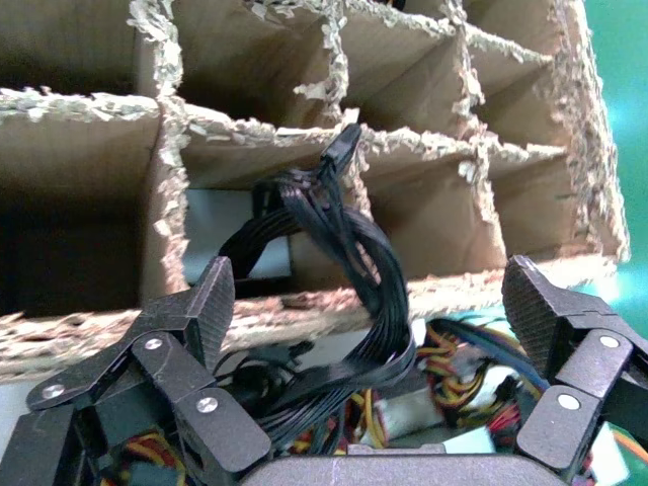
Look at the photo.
What's the range from the camera to the spot at 561,153? In centimetres, please. Format: JSON -> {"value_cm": 31.2}
depth from camera for the spot at 239,200
In centimetres, please. Format: JSON -> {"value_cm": 31.2}
As seen in the photo, which lies farther from the camera: the spot at 408,159 or the spot at 564,244? Format: JSON -> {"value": "spot at 564,244"}
How far from the camera would you say the spot at 557,192 is? In centimetres, please. Format: JSON -> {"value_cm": 32.4}
Which is the more faraway one, the spot at 295,118 or the spot at 413,97? Format: JSON -> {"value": "spot at 413,97"}
